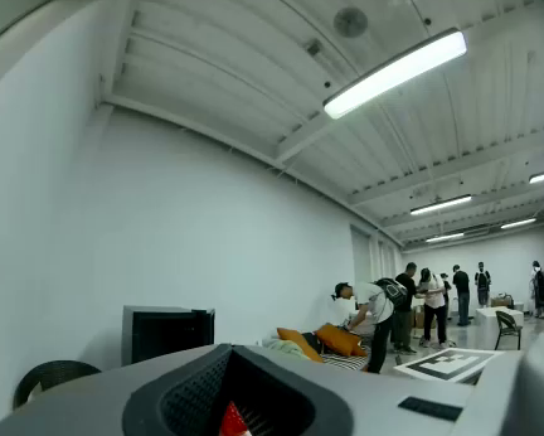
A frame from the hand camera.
Prompt: camera to the spot at (368,327) distance pls
Response: Roughly 8.0 ft.

Prompt: How far from the spot at (311,330) is the spot at (160,251)?
Response: Roughly 7.0 ft.

Prompt: I want to know how far the spot at (406,253) is from the camera.
Response: Roughly 21.8 ft.

Prompt: Now find how far the spot at (261,198) is from the spot at (228,151).
Response: Roughly 2.2 ft.

Prompt: In this picture, how far from the camera is the spot at (261,198)?
Response: Roughly 7.4 ft.

Prompt: Is the camera closer to the spot at (228,151) than to the spot at (315,173)? Yes or no?
Response: Yes.

